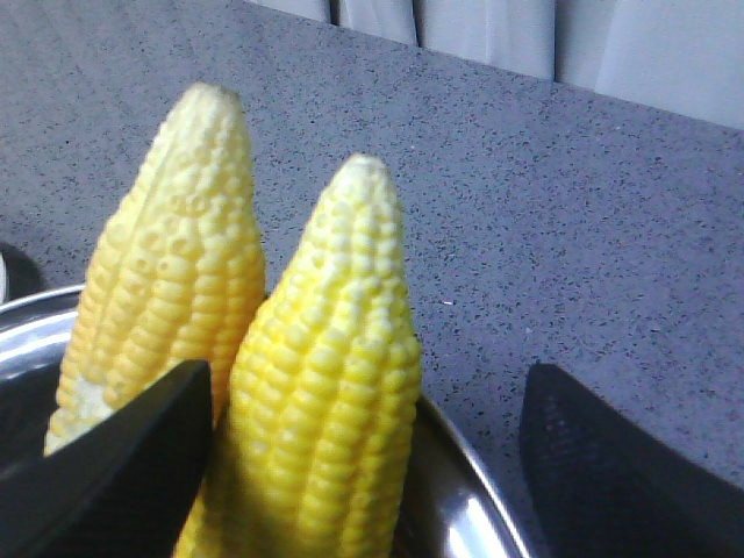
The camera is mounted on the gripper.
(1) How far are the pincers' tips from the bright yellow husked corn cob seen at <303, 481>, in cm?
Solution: 2.1
